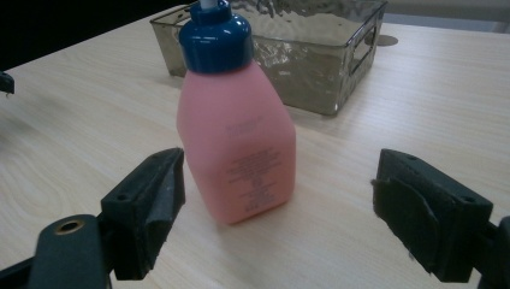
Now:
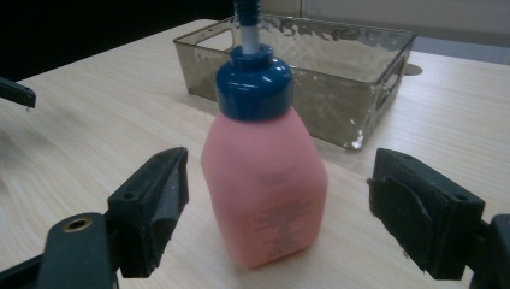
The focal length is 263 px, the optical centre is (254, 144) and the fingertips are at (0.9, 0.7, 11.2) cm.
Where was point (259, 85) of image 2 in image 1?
[219, 36]
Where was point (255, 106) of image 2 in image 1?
[217, 58]
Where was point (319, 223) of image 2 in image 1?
[292, 178]
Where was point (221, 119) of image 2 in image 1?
[189, 76]
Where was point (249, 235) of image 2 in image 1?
[224, 188]
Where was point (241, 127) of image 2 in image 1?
[205, 80]
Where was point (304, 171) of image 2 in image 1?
[270, 121]
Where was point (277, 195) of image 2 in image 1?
[245, 145]
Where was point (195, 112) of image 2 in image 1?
[176, 92]
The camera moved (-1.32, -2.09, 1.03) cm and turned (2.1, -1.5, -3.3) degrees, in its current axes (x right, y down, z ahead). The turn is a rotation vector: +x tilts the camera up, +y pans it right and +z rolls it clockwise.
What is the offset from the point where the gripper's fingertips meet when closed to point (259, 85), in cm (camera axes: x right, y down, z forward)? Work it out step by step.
In image 1: (219, 36)
Lens distortion: small
With the camera's turn undone = (219, 36) rotated by (-2.1, 1.5, 3.3) degrees = (232, 46)
Disparity in y = 46 - 85 = -39 px
Pixels from centre = 46 - 144 = -98 px
Depth = (focal length * move down - pixels from centre * move ahead) / disparity = (263 * (-2.09) - (-98) * 1.03) / (-39) = (-549.67 - (-100.94)) / (-39) = -448.73 / (-39) = 11.5 cm
Right of the camera = (x - centre x) * depth / focal length = (259 - 254) * 11.5 / 263 = 0.2 cm
Down from the camera = (y - centre y) * depth / focal length = (85 - 144) * 11.5 / 263 = -2.6 cm
From the fingertips = (right, down, depth) - fingertips = (0.2, -2.6, 11.5) - (0.9, 0.7, 11.2) = (-0.7, -3.3, 0.3) cm
If I closed now, would that point be between the fingertips? no
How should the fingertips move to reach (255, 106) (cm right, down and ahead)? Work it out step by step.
In image 1: (217, 58)
Lens distortion: small
With the camera's turn undone = (217, 58) rotated by (-2.1, 1.5, 3.3) degrees = (229, 67)
Disparity in y = 67 - 106 = -39 px
Pixels from centre = 67 - 144 = -77 px
Depth = (focal length * move down - pixels from centre * move ahead) / disparity = (263 * (-2.09) - (-77) * 1.03) / (-39) = (-549.67 - (-79.31)) / (-39) = -470.36 / (-39) = 12.1 cm
Right of the camera = (x - centre x) * depth / focal length = (255 - 254) * 12.1 / 263 = 0.0 cm
Down from the camera = (y - centre y) * depth / focal length = (106 - 144) * 12.1 / 263 = -1.7 cm
From the fingertips = (right, down, depth) - fingertips = (0.0, -1.7, 12.1) - (0.9, 0.7, 11.2) = (-0.9, -2.4, 0.9) cm
If I closed now, would that point be between the fingertips? no
